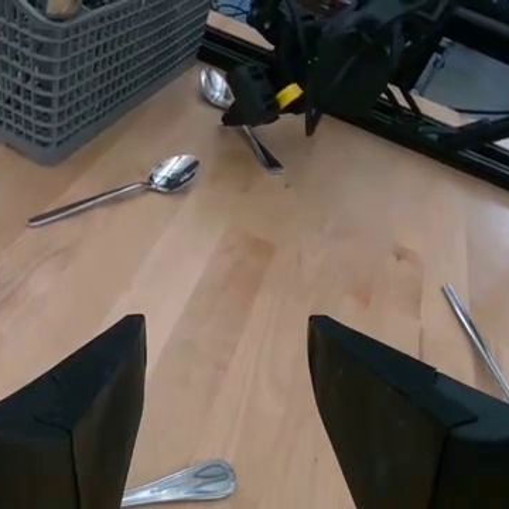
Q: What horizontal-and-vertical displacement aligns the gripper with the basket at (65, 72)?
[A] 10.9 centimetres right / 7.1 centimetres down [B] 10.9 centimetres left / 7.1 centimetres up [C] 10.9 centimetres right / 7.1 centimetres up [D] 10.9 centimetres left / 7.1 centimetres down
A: B
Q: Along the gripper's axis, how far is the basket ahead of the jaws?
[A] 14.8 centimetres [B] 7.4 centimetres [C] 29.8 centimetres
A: C
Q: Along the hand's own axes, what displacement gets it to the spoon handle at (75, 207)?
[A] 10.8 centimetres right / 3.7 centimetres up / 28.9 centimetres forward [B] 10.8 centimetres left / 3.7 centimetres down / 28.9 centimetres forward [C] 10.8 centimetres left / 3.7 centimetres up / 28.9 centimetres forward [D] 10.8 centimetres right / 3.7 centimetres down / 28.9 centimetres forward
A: B
